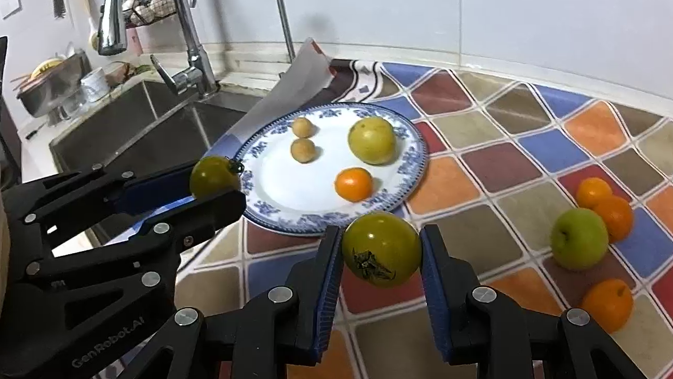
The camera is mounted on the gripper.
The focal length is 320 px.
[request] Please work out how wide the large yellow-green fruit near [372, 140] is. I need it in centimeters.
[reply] 4.8 cm
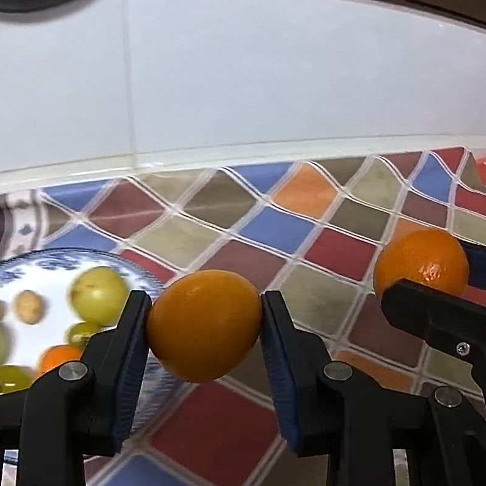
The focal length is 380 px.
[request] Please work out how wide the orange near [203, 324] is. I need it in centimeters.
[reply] 3.0 cm
